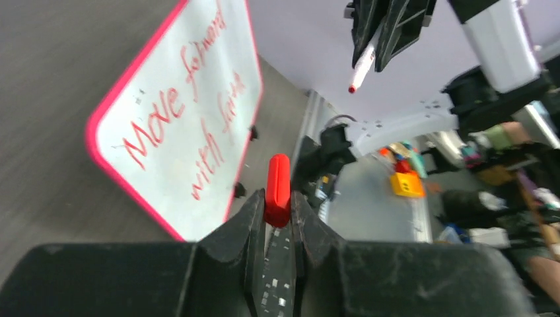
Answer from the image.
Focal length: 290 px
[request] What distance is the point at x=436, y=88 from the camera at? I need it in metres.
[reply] I'd say 0.776 metres.
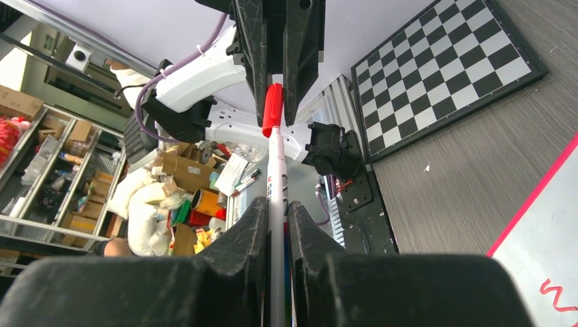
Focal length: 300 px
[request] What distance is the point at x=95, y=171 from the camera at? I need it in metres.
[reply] I'd say 3.766 metres.
